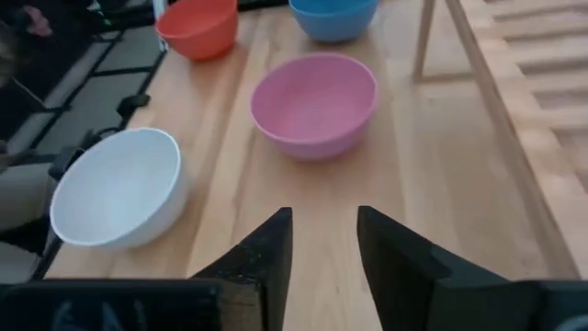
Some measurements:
<question>In the camera view, which horizontal direction from the blue bowl at [333, 19] is the gripper in?</question>
<answer>Left</answer>
<question>Relative to the photo, should the blue bowl at [333, 19] be pushed down or up so it arrives at the white bowl at [121, 192]?</question>
<answer>Down</answer>
<question>State whether the fingertips appear to the right or left of the white bowl at [121, 192] in the image.</question>
<answer>Right</answer>
<question>Left or right: which way does the pink bowl at [313, 102] travel to reach the white bowl at [121, 192] in this shot?</question>
<answer>Left</answer>
<question>Determine whether the white bowl at [121, 192] is down or up from the pink bowl at [313, 102] in the image.</question>
<answer>Down</answer>
